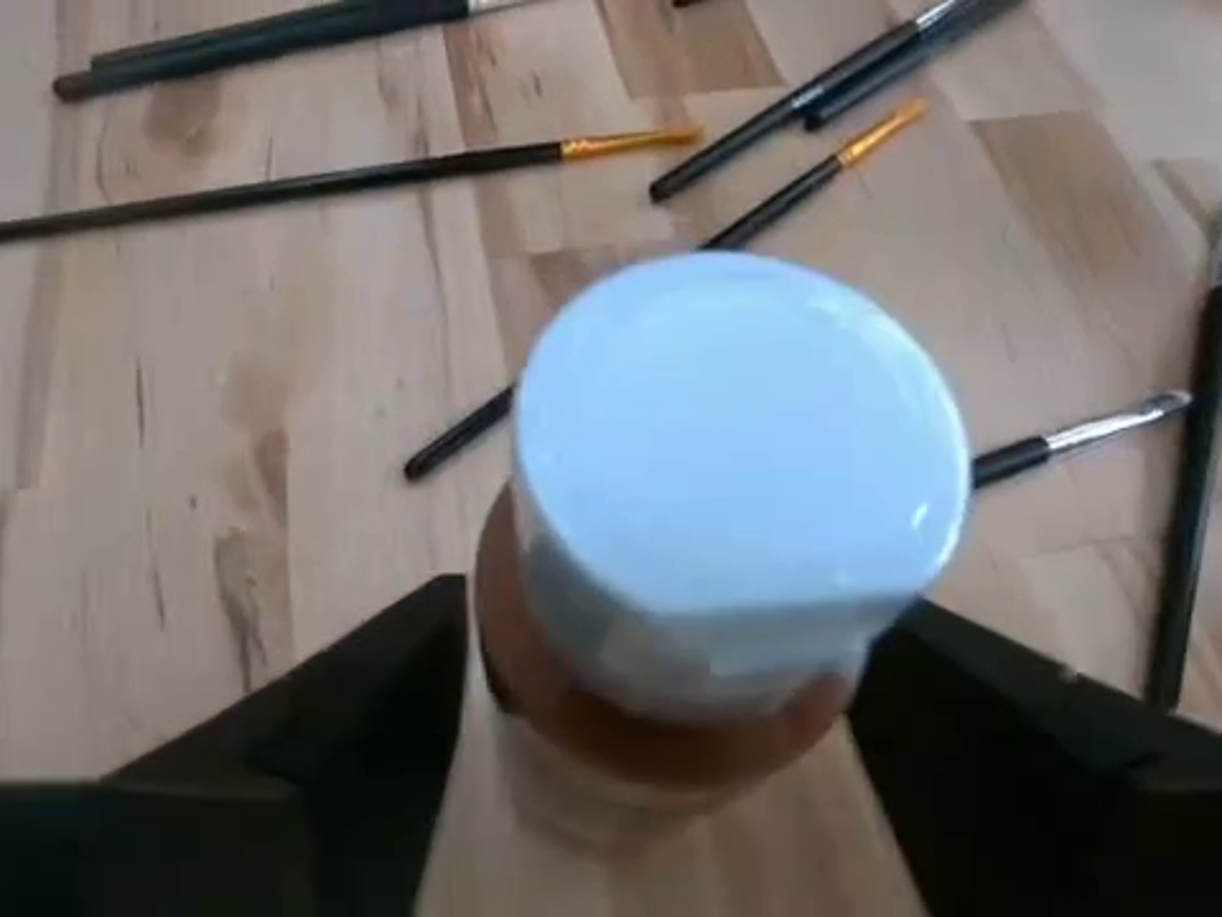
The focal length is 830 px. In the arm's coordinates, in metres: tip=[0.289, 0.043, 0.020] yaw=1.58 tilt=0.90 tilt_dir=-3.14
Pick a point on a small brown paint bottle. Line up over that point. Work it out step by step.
Small brown paint bottle: pixel (711, 574)
Where the gripper would land: (642, 674)
Offset right in the picture ≈ -0.003 m
Offset up in the picture ≈ -0.022 m, after correcting for the viewing angle (in raw pixels, the point is above the landing spot)
Picture right, in the arm's axes = (cos(yaw), sin(yaw)) = (cos(1.58), sin(1.58)) = (-0.009, 1.000)
Picture up, in the arm's axes = (-sin(yaw), cos(yaw)) = (-1.000, -0.009)
Move = offset right × picture right + offset up × picture up = -0.003 × (-0.009, 1.000) + (-0.022) × (-1.000, -0.009) = (0.022, -0.003) m
New position = tip + move = (0.289, 0.043) + (0.022, -0.003) = (0.311, 0.040) m
Length of the move = √(0.022² + (-0.003)²) = 0.022 m
Lined up to begin with (within 0.02 m)? 0.022 ≥ 0.02, so no
